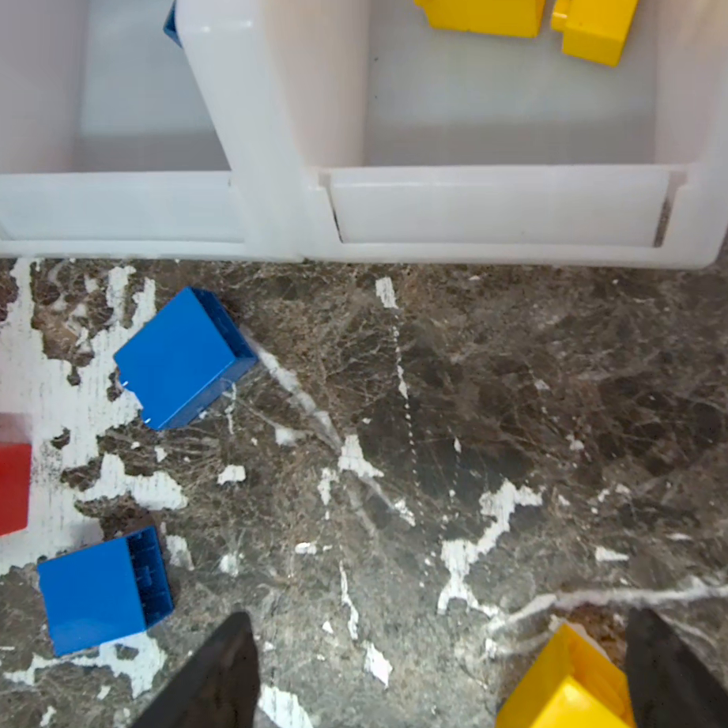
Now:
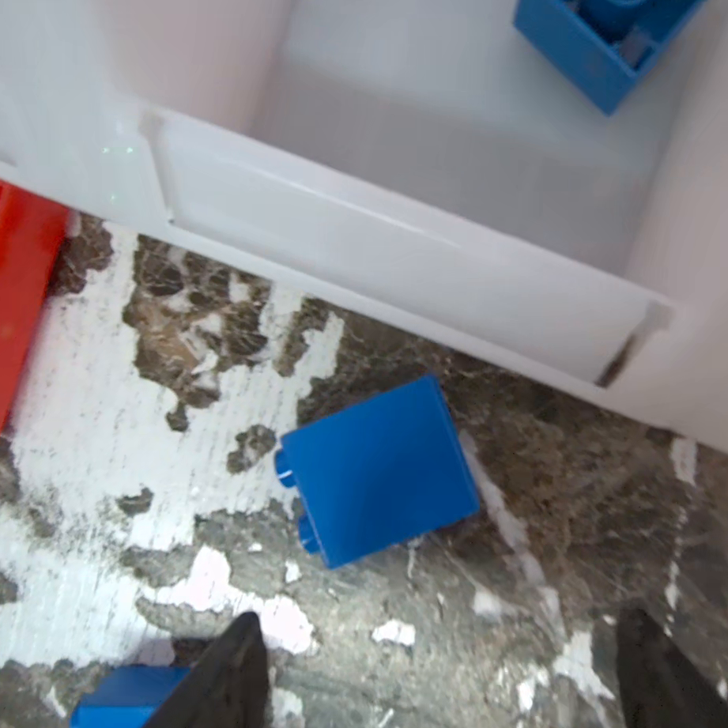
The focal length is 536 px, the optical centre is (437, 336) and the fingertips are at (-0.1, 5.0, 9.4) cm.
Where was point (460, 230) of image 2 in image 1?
[126, 179]
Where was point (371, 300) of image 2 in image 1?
[130, 242]
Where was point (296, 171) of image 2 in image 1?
[39, 181]
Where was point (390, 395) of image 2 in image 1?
[166, 309]
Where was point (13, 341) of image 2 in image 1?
out of view
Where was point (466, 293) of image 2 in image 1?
[159, 215]
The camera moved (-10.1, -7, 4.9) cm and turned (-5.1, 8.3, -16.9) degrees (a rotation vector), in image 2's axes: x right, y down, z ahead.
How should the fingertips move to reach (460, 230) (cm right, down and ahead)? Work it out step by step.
Match in image 1: (126, 179)
Lens distortion: small
With the camera's turn undone = (126, 179) rotated by (5.1, -8.3, 16.9) degrees = (75, -1)
Disparity in x = 75 - 460 = -385 px
Pixels from centre = 75 - 437 = -362 px
Depth = (focal length · move right - pixels from centre · move ahead) / disparity = (536 · (-10.1) - (-362) · 4.9) / (-385) = (-5413.6 - (-1773.8)) / (-385) = -3639.8 / (-385) = 9.5 cm
Right of the camera = (x - centre x) · depth / focal length = (460 - 437) · 9.5 / 536 = 0.4 cm
Down from the camera = (y - centre y) · depth / focal length = (230 - 336) · 9.5 / 536 = -1.9 cm
From the fingertips = (right, down, depth) - fingertips = (0.4, -1.9, 9.5) - (-0.1, 5.0, 9.4) = (0.5, -6.9, 0.1) cm
Between the fingers? no
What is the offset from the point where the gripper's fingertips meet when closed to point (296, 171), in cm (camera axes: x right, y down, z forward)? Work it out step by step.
Match in image 1: (39, 181)
Lens distortion: small
With the camera's turn undone = (39, 181) rotated by (5.1, -8.3, 16.9) degrees = (-33, -38)
Disparity in x = -33 - 296 = -329 px
Pixels from centre = -33 - 437 = -470 px
Depth = (focal length · move right - pixels from centre · move ahead) / disparity = (536 · (-10.1) - (-470) · 4.9) / (-329) = (-5413.6 - (-2303)) / (-329) = -3110.6 / (-329) = 9.5 cm
Right of the camera ≈ -2.5 cm
Down from the camera ≈ -2.7 cm
From the fingertips = (right, down, depth) - fingertips = (-2.5, -2.7, 9.5) - (-0.1, 5.0, 9.4) = (-2.4, -7.7, 0.1) cm
Between the fingers? no
